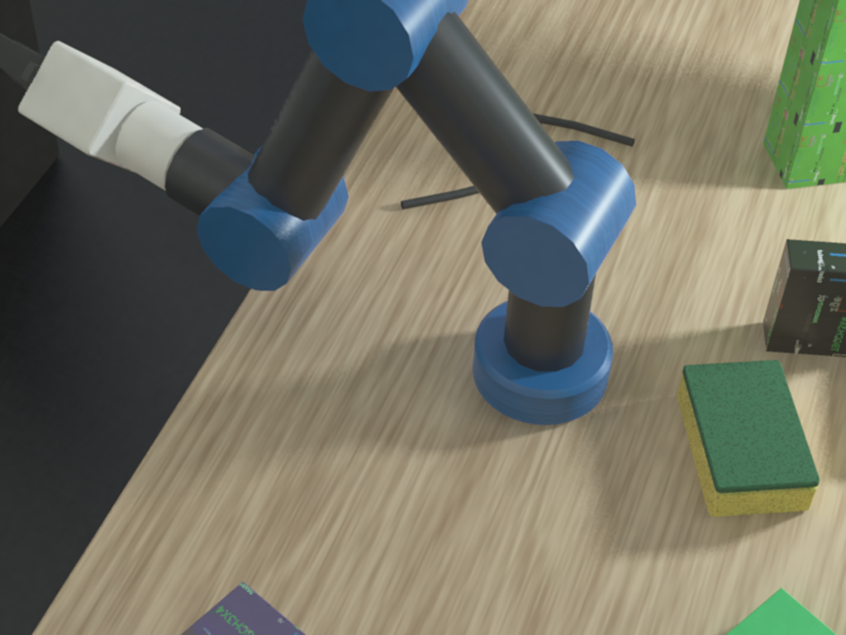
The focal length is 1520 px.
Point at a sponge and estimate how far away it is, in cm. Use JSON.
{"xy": [746, 438], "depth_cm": 96.0}
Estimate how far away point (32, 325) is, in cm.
202.9
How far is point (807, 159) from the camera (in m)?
1.145
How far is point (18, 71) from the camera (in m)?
1.029
